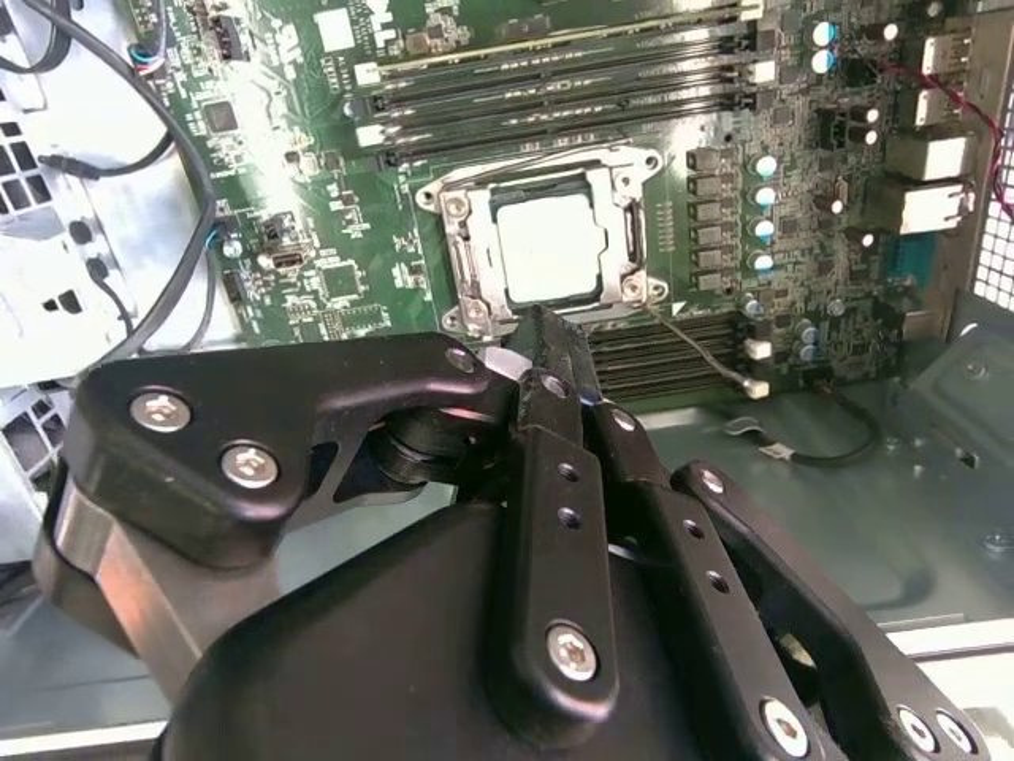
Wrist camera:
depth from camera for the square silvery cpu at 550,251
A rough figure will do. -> 11 in.
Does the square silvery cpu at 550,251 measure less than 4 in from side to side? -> Yes.
